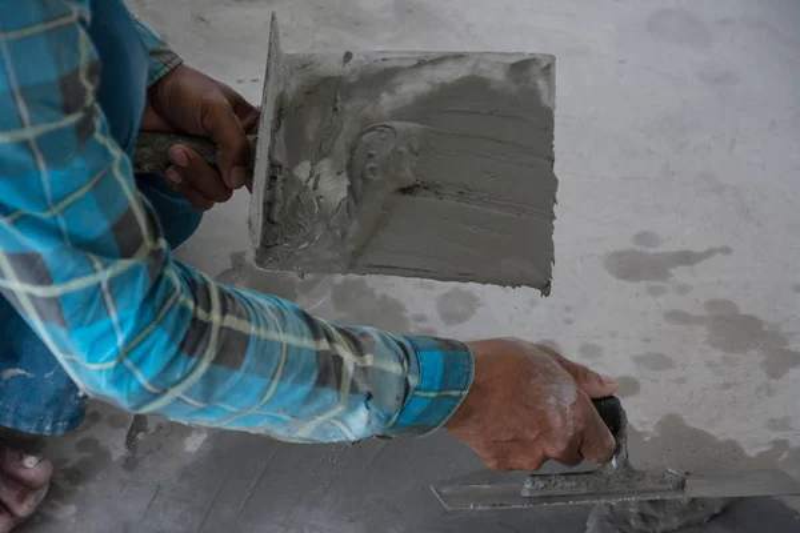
Question: For my lab report, what is the width of the plastering trowel at <398, 165>?
A) 0.355 metres
B) 0.107 metres
C) 0.195 metres
Answer: C) 0.195 metres

Question: The trowel handle at <164, 141> — how wide is it in reality?
A) 0.031 metres
B) 0.067 metres
Answer: A) 0.031 metres

Question: I'd like the real length of the plastering trowel at <398, 165>, please.
A) 0.188 metres
B) 0.721 metres
C) 0.368 metres
D) 1.414 metres
Answer: C) 0.368 metres

Question: I want to know how far the trowel handle at <164, 141> is from the plastering trowel at <398, 165>.
A) 0.381 metres
B) 0.203 metres
C) 0.718 metres
Answer: B) 0.203 metres

